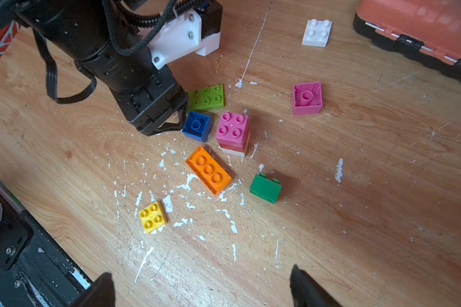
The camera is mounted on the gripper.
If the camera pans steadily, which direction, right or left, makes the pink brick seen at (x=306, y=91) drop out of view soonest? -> left
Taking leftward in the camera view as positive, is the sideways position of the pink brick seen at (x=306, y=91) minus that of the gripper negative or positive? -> negative
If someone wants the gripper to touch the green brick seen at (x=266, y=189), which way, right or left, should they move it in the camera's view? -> right
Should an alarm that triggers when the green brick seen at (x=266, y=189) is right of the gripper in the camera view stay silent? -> no
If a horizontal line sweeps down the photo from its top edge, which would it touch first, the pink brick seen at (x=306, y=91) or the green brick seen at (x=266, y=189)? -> the pink brick
